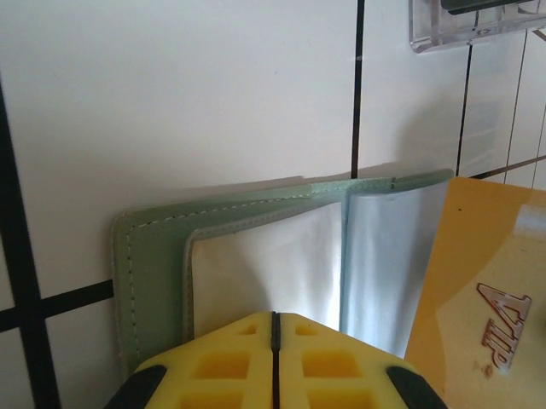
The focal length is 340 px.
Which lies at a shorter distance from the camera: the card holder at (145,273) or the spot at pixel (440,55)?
Closer: the card holder at (145,273)
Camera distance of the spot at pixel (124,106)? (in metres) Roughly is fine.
Approximately 0.07 m.
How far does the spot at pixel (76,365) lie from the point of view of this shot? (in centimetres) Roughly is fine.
About 7 cm from the camera.
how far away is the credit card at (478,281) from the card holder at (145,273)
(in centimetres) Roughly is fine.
Somewhere around 11 cm.
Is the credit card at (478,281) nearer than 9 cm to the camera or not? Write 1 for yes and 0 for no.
0
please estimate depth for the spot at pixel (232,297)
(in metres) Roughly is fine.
Around 0.09 m.
